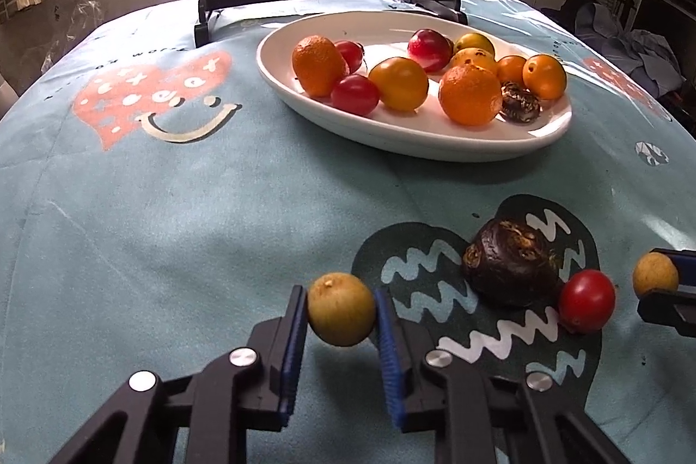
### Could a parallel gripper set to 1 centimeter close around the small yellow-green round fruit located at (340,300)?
no

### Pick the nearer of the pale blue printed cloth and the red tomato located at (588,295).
the red tomato

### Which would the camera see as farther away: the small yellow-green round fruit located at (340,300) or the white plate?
the white plate

